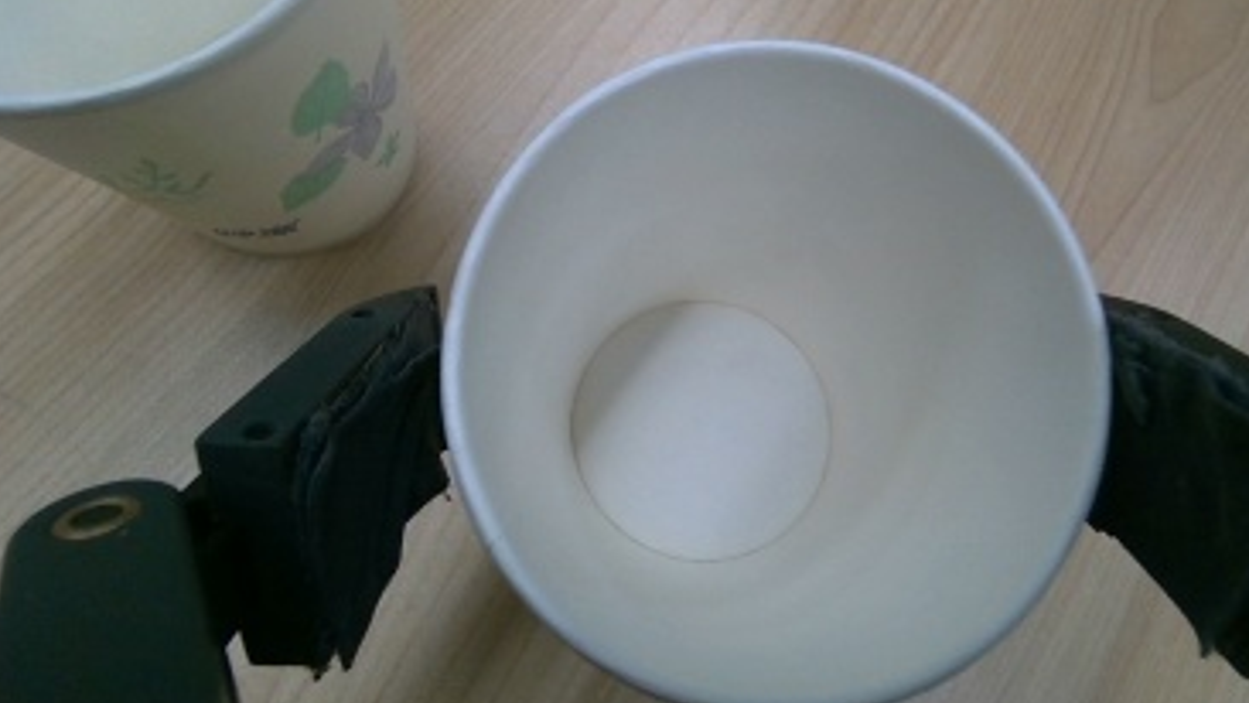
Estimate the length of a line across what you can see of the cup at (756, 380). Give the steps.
True size ~ 6.7 cm
Edges: (445, 380), (1107, 380)
Size in the image = 1107 - 445 = 662 px
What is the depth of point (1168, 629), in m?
0.158
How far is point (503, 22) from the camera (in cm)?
17.3
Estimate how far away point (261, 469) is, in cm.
6.2
